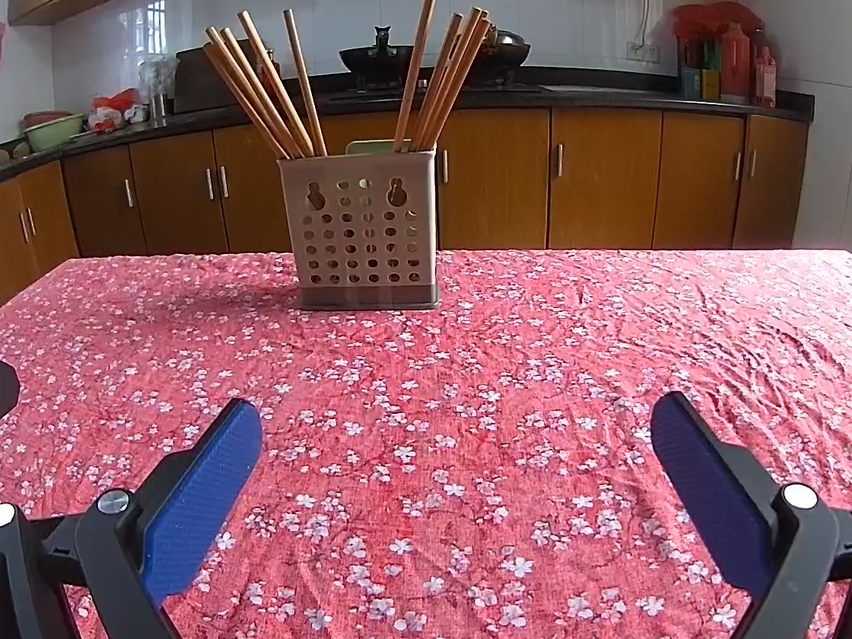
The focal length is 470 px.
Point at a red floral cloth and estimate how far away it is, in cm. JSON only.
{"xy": [459, 555], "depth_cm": 19.5}
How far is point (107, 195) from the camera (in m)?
1.457
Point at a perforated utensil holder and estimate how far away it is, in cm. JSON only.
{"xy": [363, 212], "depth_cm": 39.1}
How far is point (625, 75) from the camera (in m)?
1.966
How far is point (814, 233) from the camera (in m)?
1.565
